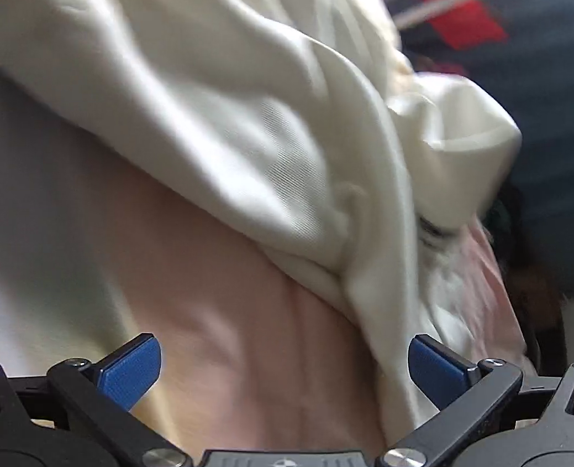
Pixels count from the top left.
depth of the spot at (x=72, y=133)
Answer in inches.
6.1
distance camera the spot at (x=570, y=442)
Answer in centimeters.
5.4
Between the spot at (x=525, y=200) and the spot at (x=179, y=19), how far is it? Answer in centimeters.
196.2
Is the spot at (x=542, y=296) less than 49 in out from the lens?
No.
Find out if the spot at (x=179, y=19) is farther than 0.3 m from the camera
No.
